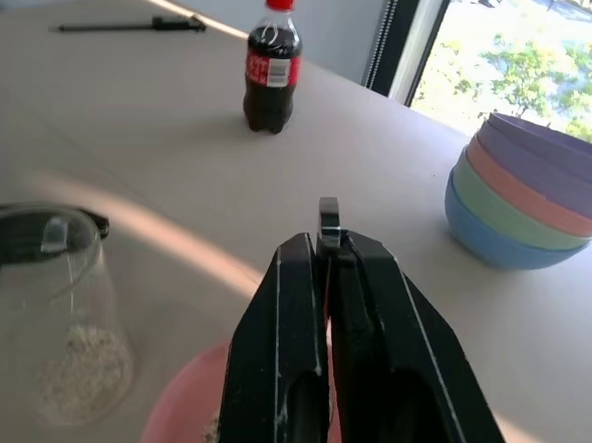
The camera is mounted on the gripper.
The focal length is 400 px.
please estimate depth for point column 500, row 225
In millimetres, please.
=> 333 millimetres
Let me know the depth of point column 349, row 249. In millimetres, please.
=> 83 millimetres
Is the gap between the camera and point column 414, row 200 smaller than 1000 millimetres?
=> yes
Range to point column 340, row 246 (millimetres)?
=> 85 millimetres
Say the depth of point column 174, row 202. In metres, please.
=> 0.381 metres
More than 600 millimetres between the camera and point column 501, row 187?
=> no
